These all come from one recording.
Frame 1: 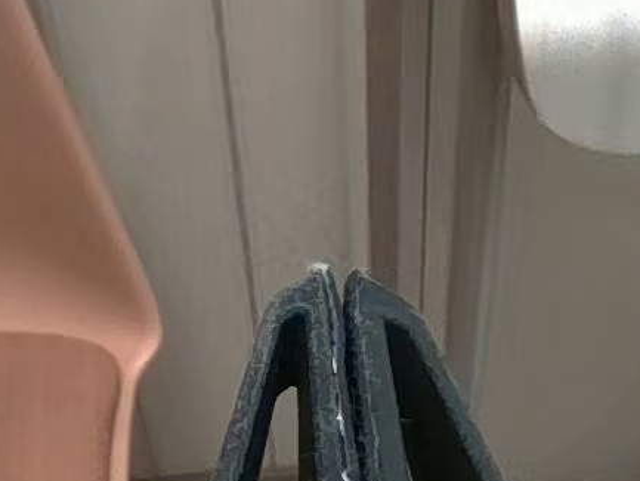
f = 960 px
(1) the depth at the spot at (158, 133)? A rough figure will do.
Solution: The spot at (158, 133) sits about 78 cm away.
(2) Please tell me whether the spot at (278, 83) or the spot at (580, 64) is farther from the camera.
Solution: Looks like the spot at (278, 83).
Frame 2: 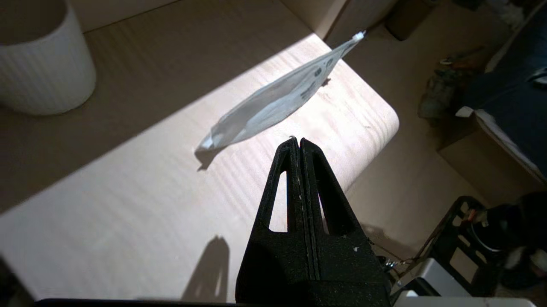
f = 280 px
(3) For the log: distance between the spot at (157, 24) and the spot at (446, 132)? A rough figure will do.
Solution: Estimated: 160 cm.
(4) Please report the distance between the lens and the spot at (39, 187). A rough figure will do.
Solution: About 24 cm from the camera.
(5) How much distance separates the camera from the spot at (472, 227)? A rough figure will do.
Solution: Somewhere near 59 cm.
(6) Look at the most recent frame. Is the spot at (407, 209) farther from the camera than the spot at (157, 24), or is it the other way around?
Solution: That would be the spot at (407, 209).
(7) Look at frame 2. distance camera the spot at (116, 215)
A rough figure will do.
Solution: Estimated at 26 cm.
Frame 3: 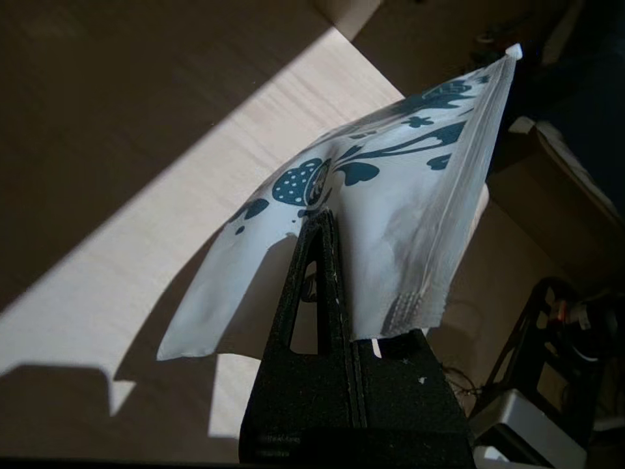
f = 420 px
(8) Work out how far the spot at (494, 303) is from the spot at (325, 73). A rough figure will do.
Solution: Roughly 122 cm.
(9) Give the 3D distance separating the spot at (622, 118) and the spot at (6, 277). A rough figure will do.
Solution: Around 131 cm.
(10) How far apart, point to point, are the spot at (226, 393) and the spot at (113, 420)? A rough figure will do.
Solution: I'd say 5 cm.
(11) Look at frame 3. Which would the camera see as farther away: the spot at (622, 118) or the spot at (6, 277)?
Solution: Looks like the spot at (622, 118).
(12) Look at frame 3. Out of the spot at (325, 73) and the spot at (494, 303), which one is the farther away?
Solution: The farther one is the spot at (494, 303).
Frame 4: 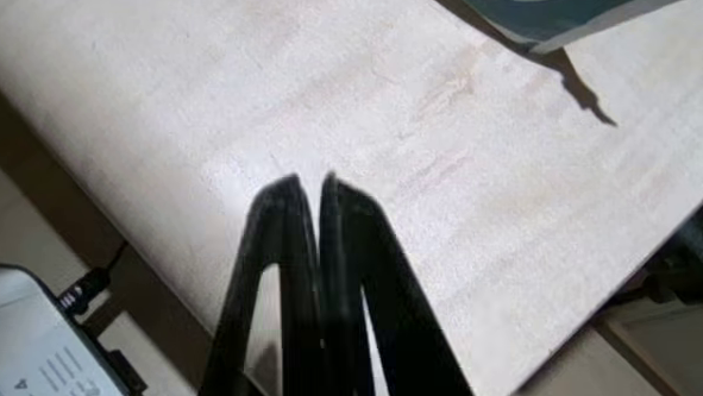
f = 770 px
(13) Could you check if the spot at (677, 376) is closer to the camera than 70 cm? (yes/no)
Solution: No
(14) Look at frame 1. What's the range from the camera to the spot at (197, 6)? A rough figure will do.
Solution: About 70 cm from the camera.
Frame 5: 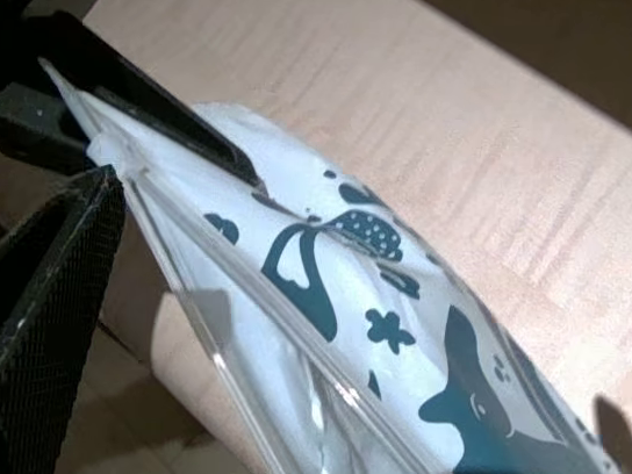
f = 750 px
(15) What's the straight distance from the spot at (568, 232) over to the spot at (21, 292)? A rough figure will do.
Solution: That's roughly 25 cm.
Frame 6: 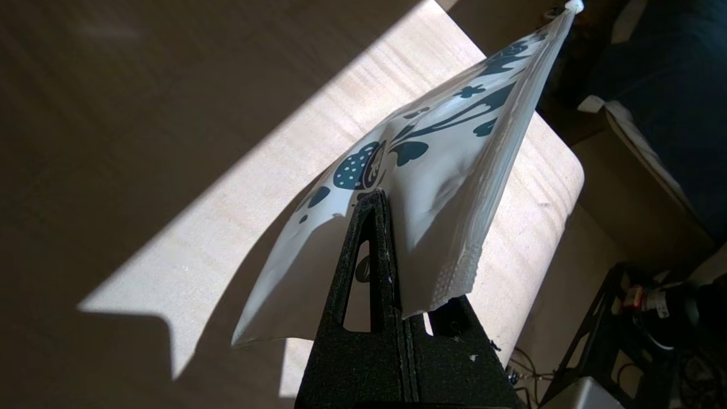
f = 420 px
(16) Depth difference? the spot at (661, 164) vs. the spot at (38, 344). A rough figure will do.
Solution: 99 cm, approximately.
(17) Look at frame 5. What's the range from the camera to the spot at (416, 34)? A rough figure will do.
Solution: I'd estimate 35 cm.
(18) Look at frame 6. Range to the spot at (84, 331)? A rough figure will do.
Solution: Roughly 16 cm.
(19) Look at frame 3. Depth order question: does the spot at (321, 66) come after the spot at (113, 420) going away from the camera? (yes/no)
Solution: Yes
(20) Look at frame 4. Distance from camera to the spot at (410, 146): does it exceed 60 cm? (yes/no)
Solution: No
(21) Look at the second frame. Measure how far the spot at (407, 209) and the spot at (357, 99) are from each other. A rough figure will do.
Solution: Roughly 103 cm.
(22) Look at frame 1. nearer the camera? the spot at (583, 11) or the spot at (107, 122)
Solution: The spot at (583, 11), by the look of it.
